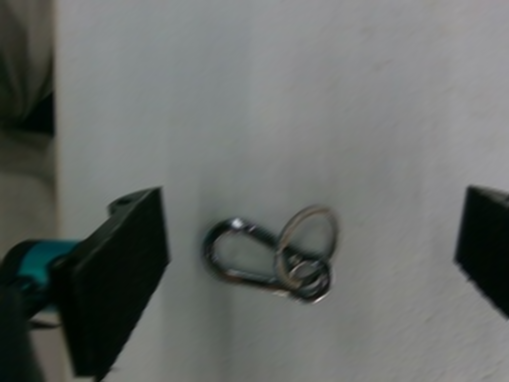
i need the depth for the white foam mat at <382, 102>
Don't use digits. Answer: Five inches
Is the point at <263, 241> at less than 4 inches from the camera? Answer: No
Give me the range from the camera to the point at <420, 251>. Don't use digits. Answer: Five inches
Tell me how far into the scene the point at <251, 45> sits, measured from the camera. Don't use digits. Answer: Five inches
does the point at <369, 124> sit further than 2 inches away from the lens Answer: Yes
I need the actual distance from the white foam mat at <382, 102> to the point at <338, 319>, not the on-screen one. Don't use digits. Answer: Three inches
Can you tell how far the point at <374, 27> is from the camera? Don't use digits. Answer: Five inches
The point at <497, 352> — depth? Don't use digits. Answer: Five inches
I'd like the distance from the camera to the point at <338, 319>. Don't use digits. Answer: Five inches
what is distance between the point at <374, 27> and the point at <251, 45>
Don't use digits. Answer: Two inches
